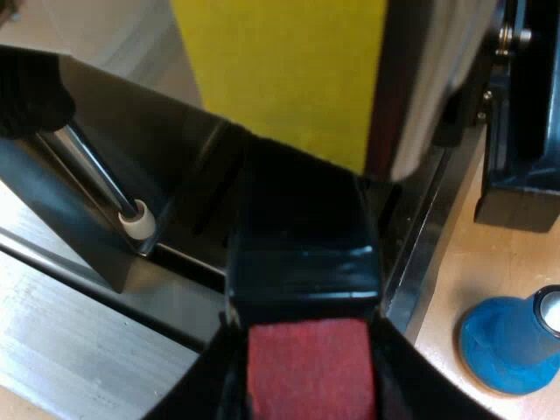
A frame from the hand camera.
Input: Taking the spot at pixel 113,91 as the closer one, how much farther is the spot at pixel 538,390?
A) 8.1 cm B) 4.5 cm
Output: A) 8.1 cm
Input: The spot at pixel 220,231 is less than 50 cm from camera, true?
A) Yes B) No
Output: A) Yes
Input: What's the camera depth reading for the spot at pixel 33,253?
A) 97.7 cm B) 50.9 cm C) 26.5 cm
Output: C) 26.5 cm
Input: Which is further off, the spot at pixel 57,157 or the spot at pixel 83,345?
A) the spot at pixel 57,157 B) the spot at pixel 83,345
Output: B) the spot at pixel 83,345
